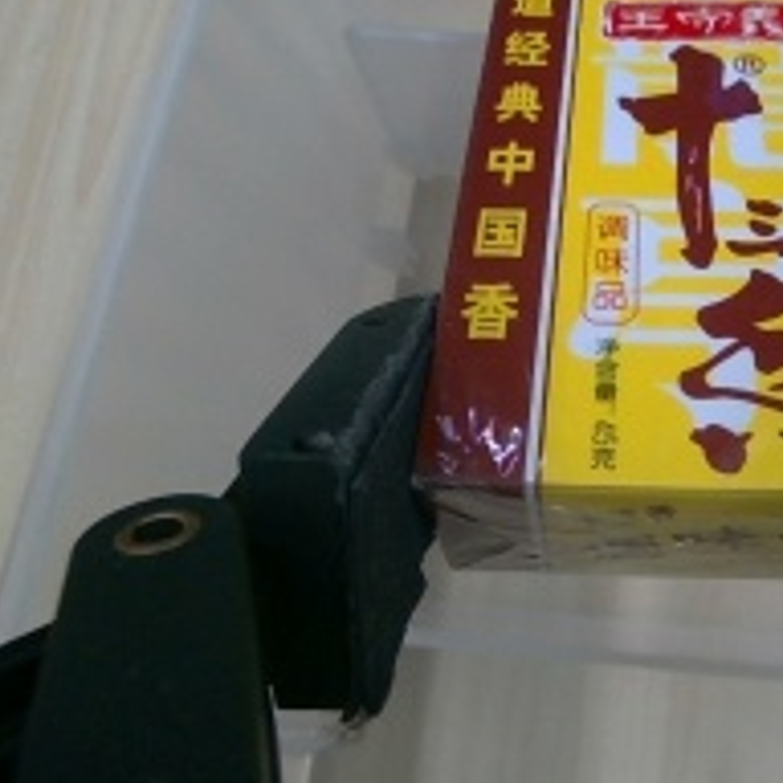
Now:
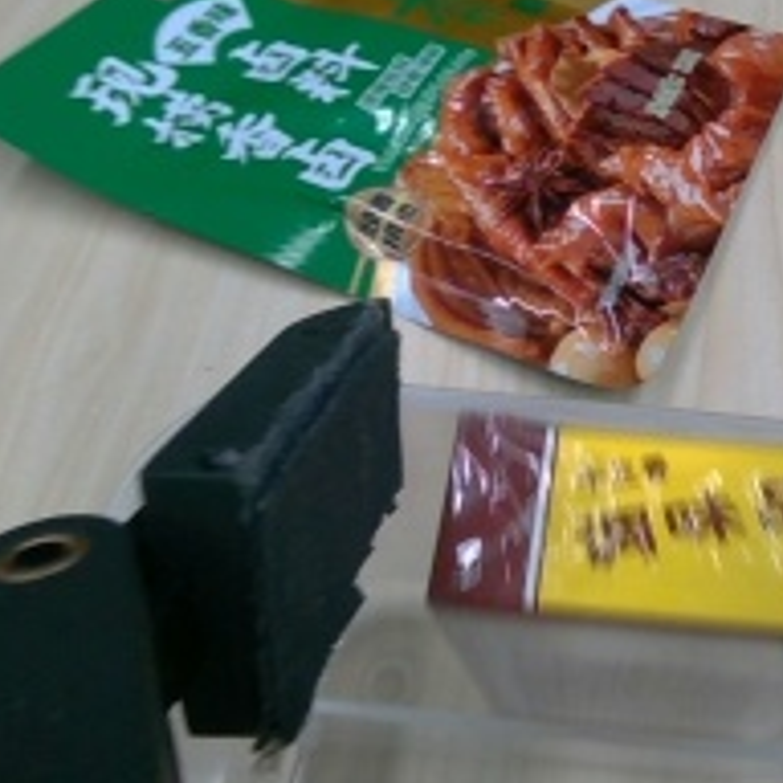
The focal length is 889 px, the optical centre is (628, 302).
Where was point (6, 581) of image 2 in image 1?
on the gripper
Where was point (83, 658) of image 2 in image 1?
on the gripper
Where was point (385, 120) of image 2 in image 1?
out of view
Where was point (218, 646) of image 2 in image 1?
on the gripper
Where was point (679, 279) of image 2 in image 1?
out of view
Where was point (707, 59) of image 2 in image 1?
out of view
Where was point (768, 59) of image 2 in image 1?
out of view
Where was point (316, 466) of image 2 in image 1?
on the gripper
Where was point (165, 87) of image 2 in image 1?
out of view
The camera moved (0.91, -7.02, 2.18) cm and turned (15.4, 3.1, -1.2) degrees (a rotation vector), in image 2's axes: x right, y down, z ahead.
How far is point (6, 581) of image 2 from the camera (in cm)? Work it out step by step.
Match in image 1: it moves with the camera, so can't triangulate
Depth ≈ 6.0 cm
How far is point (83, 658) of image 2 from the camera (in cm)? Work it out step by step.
Match in image 1: it moves with the camera, so can't triangulate
Depth ≈ 5.3 cm
